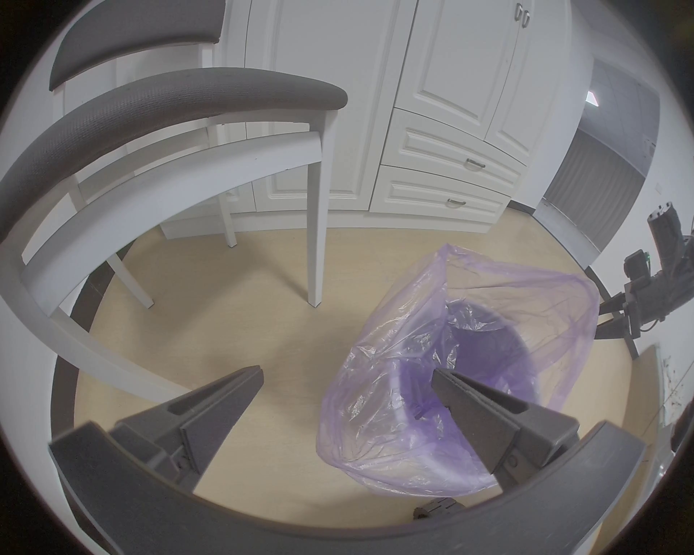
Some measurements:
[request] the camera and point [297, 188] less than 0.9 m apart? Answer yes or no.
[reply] yes
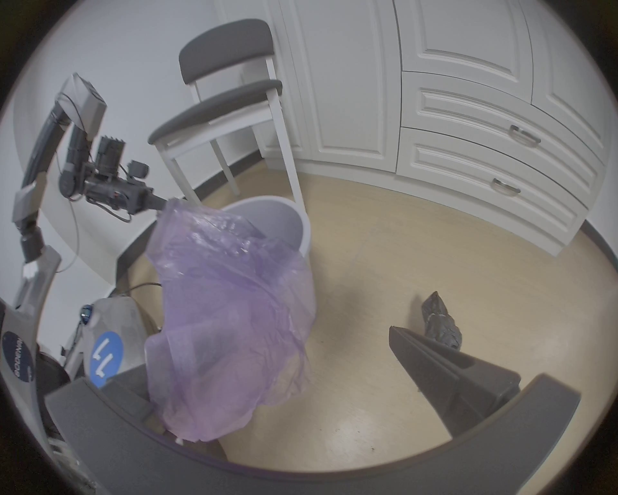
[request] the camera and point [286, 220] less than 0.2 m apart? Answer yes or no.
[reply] no
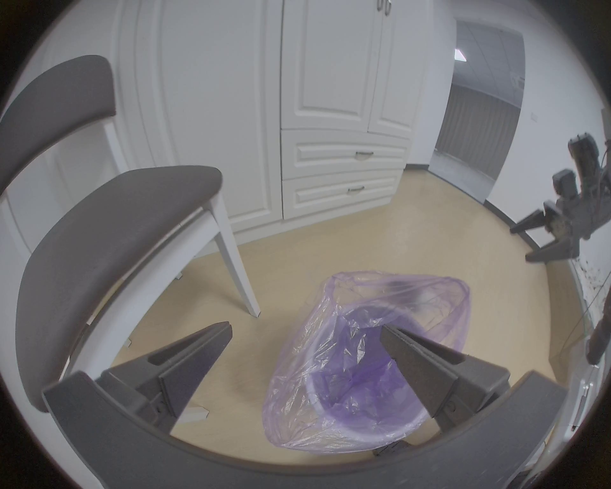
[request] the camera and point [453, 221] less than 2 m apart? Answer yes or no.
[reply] yes
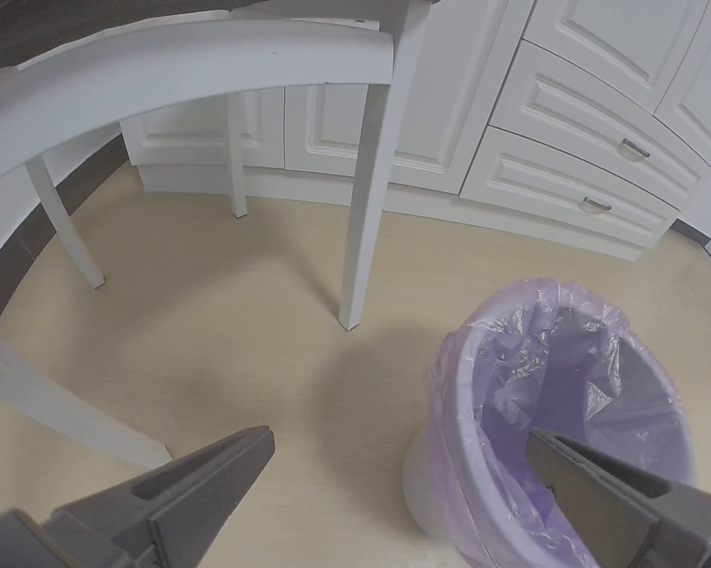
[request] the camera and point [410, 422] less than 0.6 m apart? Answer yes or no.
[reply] yes
